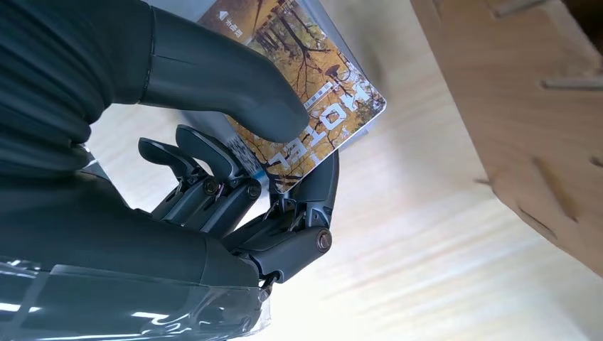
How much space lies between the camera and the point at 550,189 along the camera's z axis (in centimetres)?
11.9

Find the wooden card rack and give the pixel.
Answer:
(526, 106)

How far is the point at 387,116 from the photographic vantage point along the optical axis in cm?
18.5

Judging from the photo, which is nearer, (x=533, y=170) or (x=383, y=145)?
(x=533, y=170)

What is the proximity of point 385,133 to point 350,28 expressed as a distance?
0.211ft

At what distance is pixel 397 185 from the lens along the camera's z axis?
19.5cm

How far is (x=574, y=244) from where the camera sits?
0.12m

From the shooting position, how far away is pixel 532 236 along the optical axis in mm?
197

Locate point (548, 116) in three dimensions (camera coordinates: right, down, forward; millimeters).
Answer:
(79, -18, 96)

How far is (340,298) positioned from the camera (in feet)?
0.72

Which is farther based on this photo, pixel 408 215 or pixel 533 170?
pixel 408 215

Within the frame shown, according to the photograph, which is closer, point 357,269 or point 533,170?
point 533,170

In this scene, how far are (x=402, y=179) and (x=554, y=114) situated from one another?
0.10 meters

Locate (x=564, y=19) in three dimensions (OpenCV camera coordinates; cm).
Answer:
(6.2, -3.7, 7.2)

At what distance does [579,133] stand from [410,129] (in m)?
0.10

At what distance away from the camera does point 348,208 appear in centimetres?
20.2

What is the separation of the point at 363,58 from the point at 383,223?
0.10m

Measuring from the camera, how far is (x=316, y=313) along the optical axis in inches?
8.84
